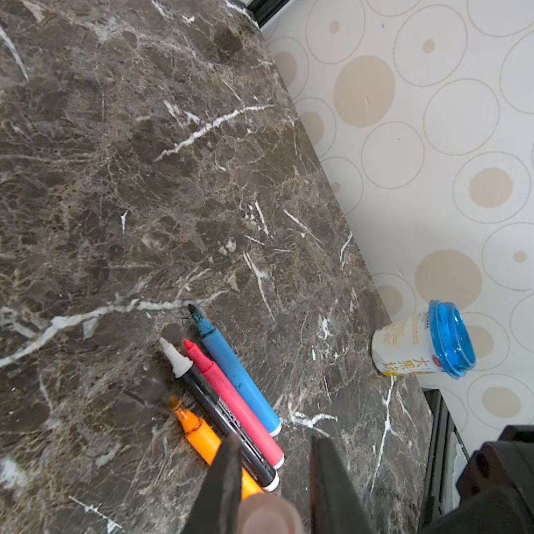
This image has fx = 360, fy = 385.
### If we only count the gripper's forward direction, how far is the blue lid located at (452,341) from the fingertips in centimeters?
In the pointing direction, the distance still to close between the jaws and the blue lid located at (452,341) is 28.5 centimetres.

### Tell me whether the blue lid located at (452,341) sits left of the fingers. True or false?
False

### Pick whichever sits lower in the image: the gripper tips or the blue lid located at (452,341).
The gripper tips are lower in the image.

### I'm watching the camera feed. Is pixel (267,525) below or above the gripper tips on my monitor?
Pixel (267,525) appears below the gripper tips in the shot.

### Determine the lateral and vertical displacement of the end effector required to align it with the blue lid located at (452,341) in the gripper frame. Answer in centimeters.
Aligning the claw with the blue lid located at (452,341) in the gripper frame takes 21.7 centimetres to the right and 20.0 centimetres down.

